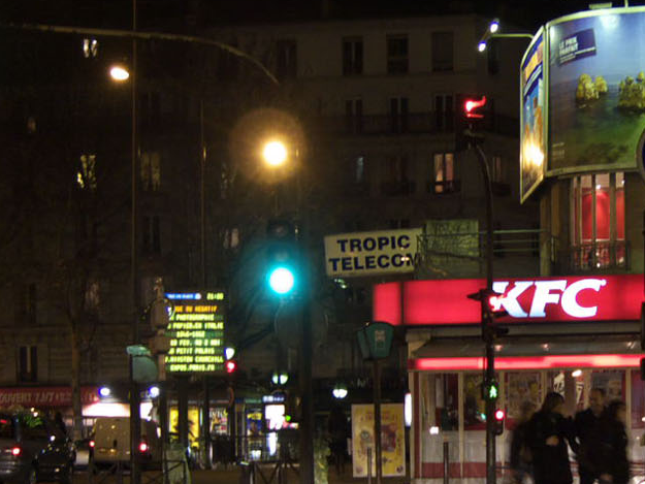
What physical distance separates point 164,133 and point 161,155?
3.17 feet

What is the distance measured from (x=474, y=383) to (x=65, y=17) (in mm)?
24572

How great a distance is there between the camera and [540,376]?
3146 cm

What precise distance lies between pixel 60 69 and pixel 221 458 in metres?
14.6

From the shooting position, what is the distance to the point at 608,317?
32788 mm

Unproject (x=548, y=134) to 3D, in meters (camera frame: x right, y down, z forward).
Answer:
(5.39, -2.56, 34.20)

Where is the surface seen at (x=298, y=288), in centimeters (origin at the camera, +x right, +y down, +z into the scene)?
(-32, 64, 1998)

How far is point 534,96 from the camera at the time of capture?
36.2m

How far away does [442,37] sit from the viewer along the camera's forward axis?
208 ft

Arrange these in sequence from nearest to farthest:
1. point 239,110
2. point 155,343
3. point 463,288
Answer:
point 155,343
point 463,288
point 239,110

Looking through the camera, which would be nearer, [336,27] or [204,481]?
[204,481]

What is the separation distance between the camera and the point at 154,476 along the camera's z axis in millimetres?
39685

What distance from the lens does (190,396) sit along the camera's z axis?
205 feet

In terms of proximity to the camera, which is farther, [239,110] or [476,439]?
[239,110]

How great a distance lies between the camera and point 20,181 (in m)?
48.1

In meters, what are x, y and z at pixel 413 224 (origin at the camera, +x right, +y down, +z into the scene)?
(3.89, -0.75, 61.53)

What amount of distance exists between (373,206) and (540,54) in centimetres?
2795

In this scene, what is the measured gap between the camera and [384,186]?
206ft

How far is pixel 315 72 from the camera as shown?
210ft

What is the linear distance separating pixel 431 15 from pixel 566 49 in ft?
97.2

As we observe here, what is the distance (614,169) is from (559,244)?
2.62 metres

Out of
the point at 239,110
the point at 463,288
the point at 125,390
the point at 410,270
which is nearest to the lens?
the point at 410,270

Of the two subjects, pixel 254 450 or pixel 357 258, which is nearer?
pixel 357 258
